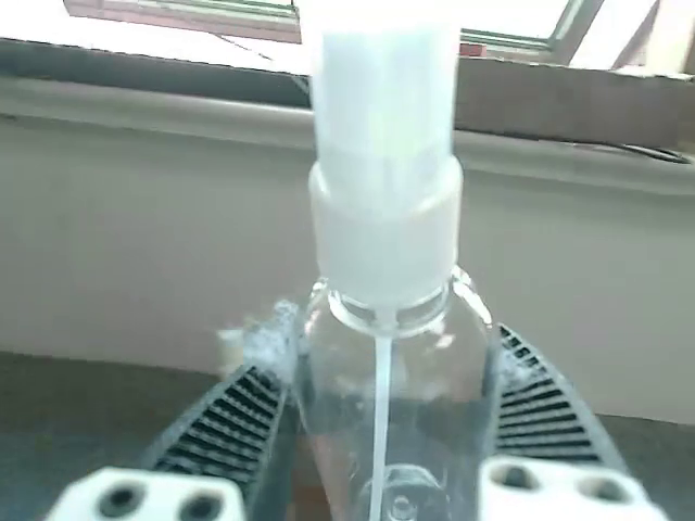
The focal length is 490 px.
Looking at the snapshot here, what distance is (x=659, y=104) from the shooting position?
346 mm

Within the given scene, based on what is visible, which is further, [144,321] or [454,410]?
[144,321]

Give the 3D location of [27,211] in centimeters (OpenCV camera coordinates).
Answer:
(-28.1, -4.2, 43.4)

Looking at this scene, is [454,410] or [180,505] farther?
[454,410]

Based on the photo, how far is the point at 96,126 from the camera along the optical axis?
39.9 cm

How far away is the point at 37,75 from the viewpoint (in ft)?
1.240

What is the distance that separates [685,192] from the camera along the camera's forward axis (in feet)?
1.269

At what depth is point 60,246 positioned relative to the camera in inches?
17.57

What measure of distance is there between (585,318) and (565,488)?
422 millimetres

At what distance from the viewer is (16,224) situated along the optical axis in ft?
1.440

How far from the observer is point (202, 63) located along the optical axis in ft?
1.221

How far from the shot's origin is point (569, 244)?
42.6 cm

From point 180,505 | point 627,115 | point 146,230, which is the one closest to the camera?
point 180,505

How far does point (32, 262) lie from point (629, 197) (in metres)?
0.529

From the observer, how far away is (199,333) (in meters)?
0.475

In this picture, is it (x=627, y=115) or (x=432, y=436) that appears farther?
(x=627, y=115)

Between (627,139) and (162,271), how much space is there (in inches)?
15.70

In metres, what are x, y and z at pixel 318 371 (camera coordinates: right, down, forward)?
(-0.006, 0.025, 0.110)

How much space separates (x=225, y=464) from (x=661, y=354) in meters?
0.492

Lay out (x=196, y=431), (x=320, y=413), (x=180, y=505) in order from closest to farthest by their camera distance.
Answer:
(x=180, y=505) < (x=196, y=431) < (x=320, y=413)

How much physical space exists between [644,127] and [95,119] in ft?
1.352

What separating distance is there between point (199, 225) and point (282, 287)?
9.3 centimetres

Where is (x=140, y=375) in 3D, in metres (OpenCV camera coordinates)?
(-0.204, 0.115, 0.487)
